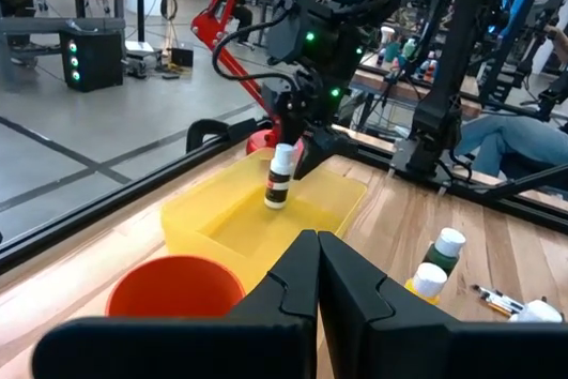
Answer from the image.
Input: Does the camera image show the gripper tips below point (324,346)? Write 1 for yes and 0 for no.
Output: 0
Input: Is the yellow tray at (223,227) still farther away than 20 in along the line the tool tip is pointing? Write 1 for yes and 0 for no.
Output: 0
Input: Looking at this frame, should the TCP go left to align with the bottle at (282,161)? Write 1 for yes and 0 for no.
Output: 1
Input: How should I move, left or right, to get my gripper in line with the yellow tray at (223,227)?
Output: left
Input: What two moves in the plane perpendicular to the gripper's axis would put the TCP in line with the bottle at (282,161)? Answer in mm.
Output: left 13 mm, down 73 mm
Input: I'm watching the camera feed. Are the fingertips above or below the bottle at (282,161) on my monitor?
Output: below
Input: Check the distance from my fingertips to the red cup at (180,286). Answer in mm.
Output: 187 mm
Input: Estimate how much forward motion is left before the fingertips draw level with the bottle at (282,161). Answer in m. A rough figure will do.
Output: 0.39 m
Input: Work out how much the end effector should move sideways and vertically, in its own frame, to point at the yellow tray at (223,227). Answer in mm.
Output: left 97 mm, down 157 mm
